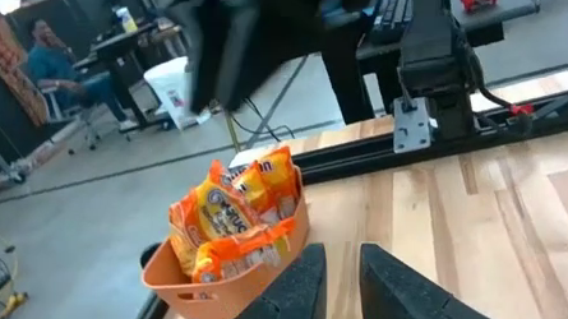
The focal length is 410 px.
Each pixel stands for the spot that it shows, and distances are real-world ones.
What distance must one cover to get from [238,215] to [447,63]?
0.971 feet

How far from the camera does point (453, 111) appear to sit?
52.5cm

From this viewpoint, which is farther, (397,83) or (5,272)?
(5,272)

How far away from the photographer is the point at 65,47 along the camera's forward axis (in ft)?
14.750

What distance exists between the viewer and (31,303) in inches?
96.27

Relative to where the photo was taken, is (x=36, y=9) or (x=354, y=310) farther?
(x=36, y=9)

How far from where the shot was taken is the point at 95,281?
2.389 m

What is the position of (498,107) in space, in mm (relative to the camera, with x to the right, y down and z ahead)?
(301, -72, 569)

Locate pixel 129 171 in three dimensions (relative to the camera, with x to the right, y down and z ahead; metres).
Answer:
(-1.408, 0.117, 3.851)

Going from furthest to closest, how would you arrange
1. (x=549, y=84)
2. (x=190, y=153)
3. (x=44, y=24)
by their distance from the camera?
1. (x=44, y=24)
2. (x=190, y=153)
3. (x=549, y=84)

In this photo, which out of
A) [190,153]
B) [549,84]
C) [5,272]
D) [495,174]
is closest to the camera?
[495,174]

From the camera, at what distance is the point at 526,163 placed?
18.56 inches

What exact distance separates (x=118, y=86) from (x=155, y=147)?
0.831 meters

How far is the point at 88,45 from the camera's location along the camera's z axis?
471.0 centimetres

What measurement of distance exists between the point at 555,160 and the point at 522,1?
1.724 ft

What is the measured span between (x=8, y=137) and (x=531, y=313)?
18.534 ft

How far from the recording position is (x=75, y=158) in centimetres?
495.5

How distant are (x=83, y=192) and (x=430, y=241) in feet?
12.857

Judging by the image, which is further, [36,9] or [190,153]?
[36,9]

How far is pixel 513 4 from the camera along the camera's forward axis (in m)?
0.834

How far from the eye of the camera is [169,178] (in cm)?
337.3

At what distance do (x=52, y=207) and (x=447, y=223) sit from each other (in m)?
4.023

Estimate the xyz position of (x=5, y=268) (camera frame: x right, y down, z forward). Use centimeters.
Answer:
(-195.1, 76.9, 293.0)
